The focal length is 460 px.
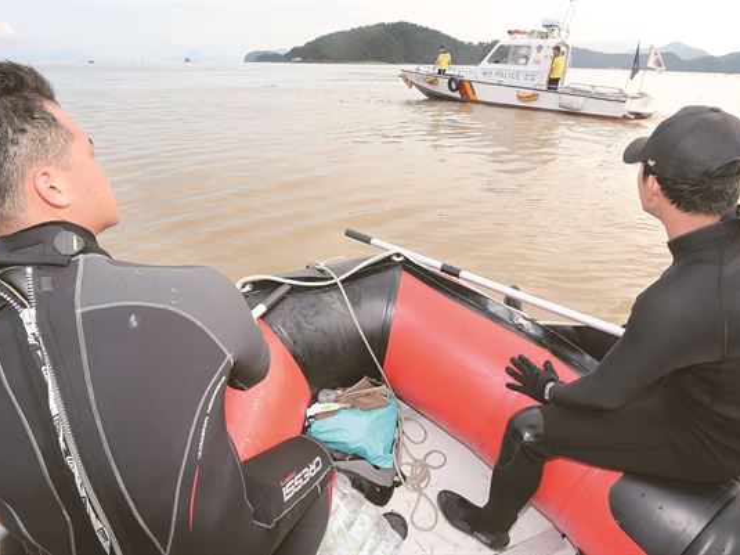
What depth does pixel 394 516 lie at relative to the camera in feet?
6.95

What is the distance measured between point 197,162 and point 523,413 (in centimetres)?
741

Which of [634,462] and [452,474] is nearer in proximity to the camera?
[634,462]

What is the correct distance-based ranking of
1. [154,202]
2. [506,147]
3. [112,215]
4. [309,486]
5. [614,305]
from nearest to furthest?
[112,215] → [309,486] → [614,305] → [154,202] → [506,147]

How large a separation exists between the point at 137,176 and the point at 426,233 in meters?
4.59

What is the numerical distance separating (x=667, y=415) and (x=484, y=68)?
54.2 feet

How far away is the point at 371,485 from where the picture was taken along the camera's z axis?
220cm

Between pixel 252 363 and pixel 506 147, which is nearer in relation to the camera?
pixel 252 363

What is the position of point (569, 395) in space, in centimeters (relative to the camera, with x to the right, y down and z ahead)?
(68, 40, 157)

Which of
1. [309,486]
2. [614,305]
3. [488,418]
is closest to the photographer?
[309,486]

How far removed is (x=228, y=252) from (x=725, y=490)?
4494 mm

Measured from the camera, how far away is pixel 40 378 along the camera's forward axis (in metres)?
0.86

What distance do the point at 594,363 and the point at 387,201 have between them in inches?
182

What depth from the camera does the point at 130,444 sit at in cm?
88

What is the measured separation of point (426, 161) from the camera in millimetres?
8561

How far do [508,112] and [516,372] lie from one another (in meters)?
14.9

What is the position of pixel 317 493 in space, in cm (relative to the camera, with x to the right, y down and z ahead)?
(-16, 65, 141)

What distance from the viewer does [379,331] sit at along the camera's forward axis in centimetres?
250

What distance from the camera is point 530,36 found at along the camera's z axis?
1529 centimetres

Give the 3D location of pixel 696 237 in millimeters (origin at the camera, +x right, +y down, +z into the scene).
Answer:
(944, -116, 1316)

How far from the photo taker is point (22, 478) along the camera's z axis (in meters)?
0.91

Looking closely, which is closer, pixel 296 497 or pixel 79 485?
pixel 79 485

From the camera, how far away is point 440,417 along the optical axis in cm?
238
